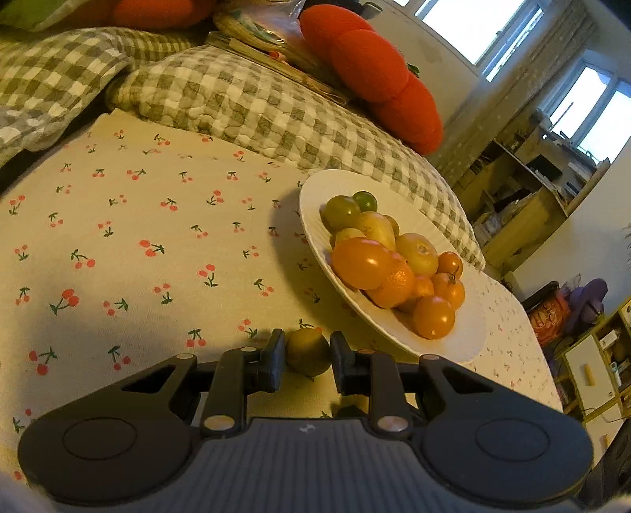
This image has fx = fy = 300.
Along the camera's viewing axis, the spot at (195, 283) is 7 in out.
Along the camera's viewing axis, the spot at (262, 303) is 7 in out.
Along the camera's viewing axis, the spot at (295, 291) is 8 in out.
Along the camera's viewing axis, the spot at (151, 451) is 2 in out.
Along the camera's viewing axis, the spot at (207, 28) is 16 in out.
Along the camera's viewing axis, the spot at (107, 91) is 8 in out.
